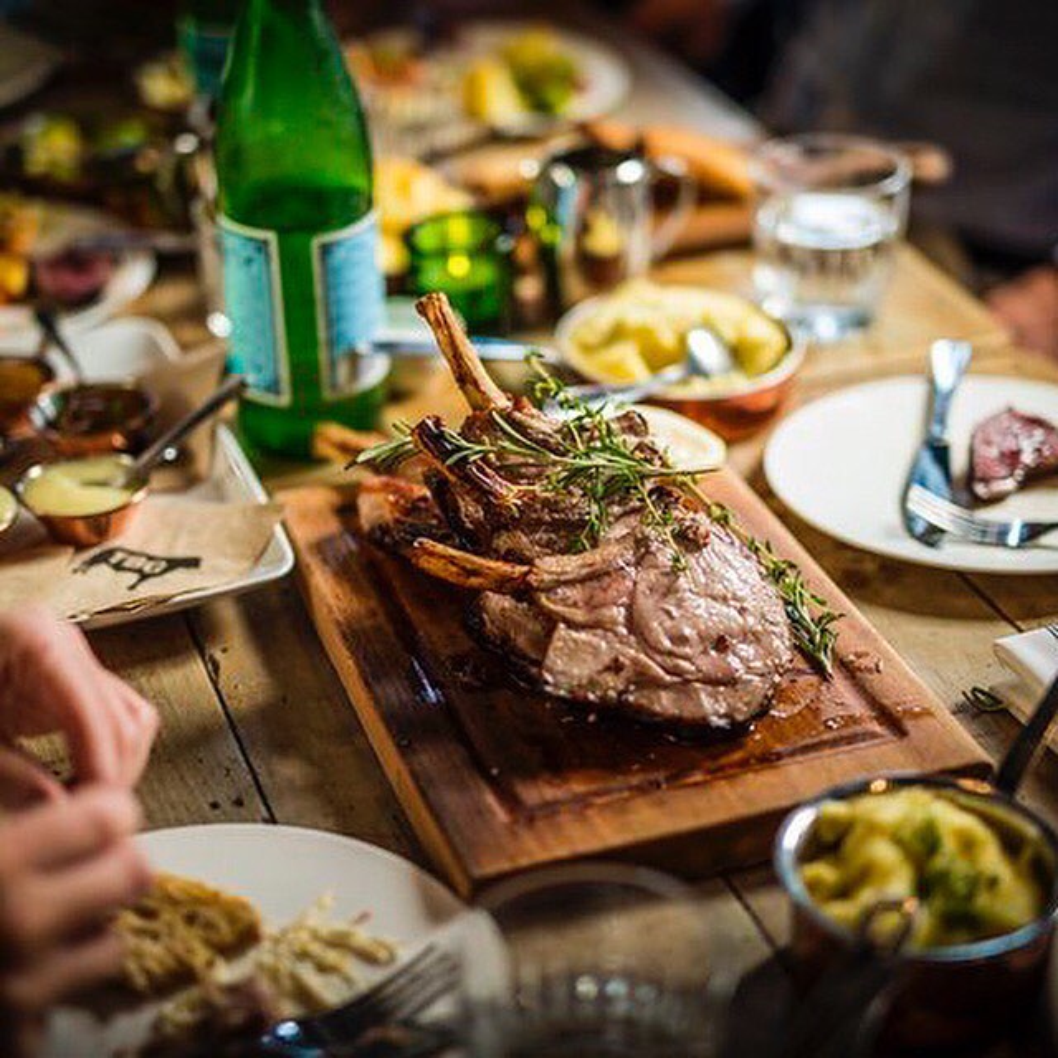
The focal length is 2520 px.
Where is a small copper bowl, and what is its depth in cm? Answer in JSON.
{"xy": [705, 405], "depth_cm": 112.2}
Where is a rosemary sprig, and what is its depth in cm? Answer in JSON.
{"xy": [617, 483], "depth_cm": 95.0}
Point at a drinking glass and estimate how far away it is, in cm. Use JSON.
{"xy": [589, 969], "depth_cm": 77.3}
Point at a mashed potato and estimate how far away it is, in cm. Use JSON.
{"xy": [923, 867], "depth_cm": 80.1}
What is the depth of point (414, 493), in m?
1.026
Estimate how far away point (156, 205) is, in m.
1.354
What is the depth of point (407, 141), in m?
1.471
